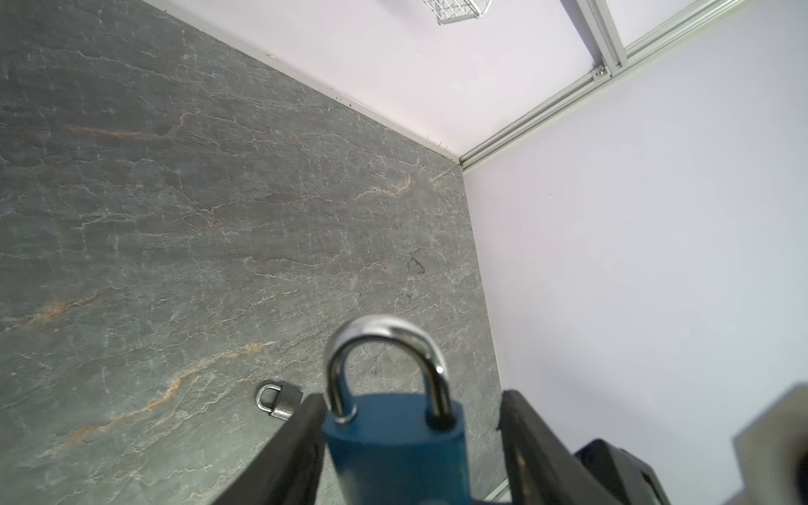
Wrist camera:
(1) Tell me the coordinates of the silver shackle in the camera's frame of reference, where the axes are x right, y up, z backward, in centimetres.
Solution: -1.1, -2.1, -7.8
